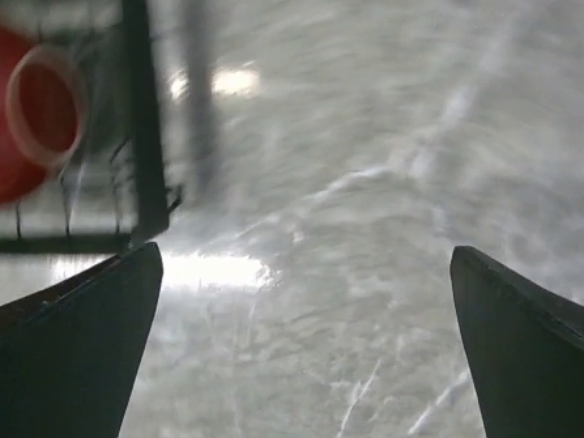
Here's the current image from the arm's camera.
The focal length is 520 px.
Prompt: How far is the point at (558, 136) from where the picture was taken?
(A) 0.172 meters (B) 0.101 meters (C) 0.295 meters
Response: (C)

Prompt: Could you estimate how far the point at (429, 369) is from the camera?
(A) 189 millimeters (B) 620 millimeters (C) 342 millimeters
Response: (C)

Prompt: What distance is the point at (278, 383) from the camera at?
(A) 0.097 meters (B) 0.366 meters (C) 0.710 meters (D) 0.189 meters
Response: (B)

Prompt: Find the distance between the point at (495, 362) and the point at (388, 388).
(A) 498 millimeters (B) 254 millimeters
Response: (B)

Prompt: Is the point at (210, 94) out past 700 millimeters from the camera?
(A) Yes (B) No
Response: (B)

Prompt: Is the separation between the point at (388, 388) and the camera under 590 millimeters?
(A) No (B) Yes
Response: (B)

